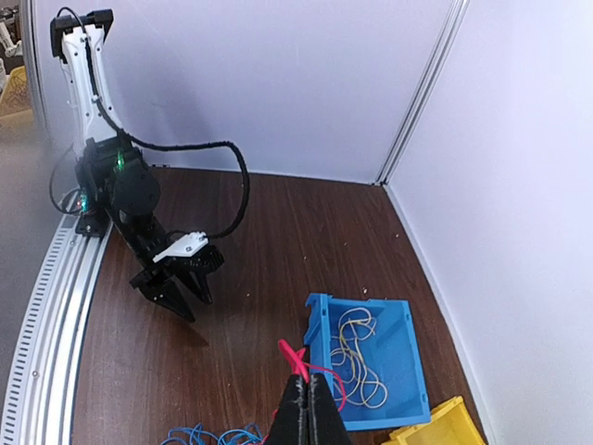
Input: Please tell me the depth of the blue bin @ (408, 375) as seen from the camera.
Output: 417 mm
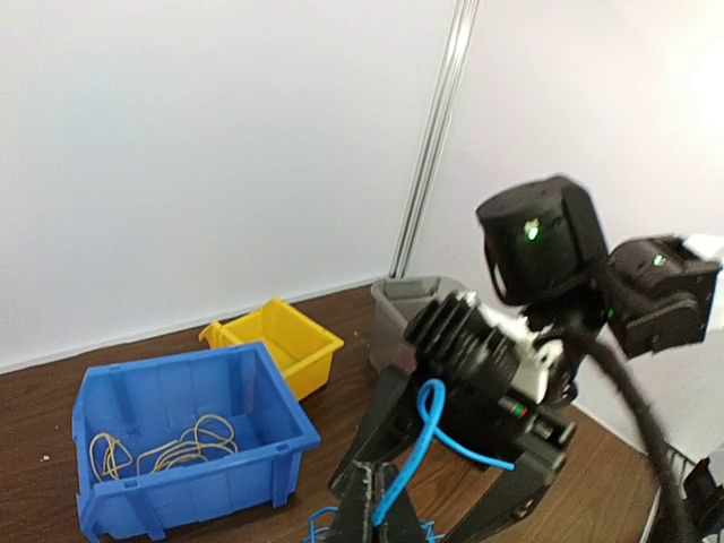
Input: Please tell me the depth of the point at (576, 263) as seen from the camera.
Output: 202 mm
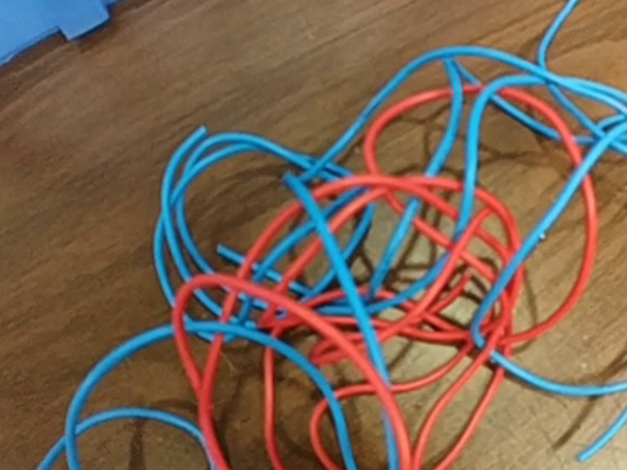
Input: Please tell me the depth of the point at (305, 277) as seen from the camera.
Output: 136 mm
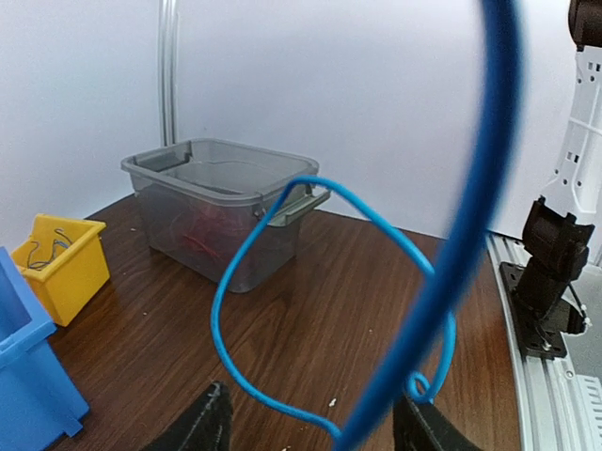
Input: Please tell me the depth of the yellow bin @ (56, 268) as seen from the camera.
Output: 251 mm
